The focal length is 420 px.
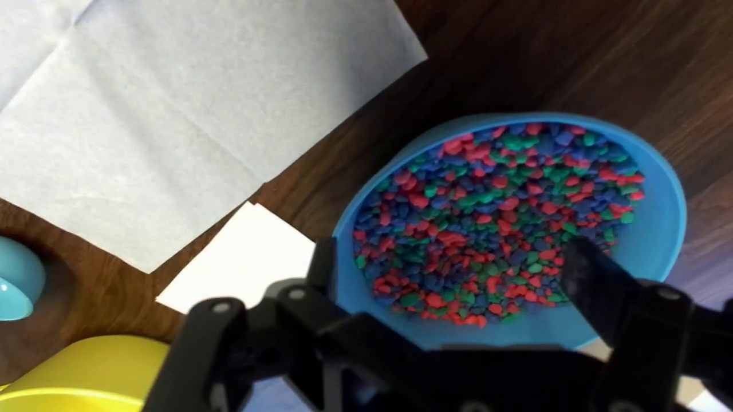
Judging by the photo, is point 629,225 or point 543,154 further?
point 629,225

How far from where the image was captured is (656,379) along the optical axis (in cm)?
7.6

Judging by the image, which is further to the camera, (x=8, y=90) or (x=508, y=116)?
(x=8, y=90)

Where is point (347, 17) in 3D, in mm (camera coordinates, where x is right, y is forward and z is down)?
(-10, 198, -90)

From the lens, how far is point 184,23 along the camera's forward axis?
0.20m

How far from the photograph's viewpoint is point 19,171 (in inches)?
9.45

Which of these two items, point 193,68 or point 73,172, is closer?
point 193,68

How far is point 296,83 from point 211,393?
6.62 inches

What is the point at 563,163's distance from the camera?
0.20 metres

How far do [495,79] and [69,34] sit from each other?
0.683ft

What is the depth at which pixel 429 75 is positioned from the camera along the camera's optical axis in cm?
21.6

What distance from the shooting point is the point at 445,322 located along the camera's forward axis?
0.900 ft

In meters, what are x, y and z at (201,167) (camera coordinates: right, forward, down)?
(-0.097, 0.243, -0.023)

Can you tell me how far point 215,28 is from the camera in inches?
7.84

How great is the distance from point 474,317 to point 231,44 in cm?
21.3

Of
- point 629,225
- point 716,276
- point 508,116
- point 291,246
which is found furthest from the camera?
point 716,276

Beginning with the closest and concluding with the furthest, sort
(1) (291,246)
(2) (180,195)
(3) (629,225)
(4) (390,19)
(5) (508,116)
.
1. (5) (508,116)
2. (4) (390,19)
3. (3) (629,225)
4. (2) (180,195)
5. (1) (291,246)

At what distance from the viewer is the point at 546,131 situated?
17.8cm

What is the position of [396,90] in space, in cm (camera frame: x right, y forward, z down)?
(1.4, 22.0, -6.2)

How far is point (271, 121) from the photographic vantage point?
0.23 meters

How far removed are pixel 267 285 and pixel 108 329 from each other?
0.14m

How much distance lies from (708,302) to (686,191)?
13.6 centimetres

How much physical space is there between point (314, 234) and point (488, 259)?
0.11 m
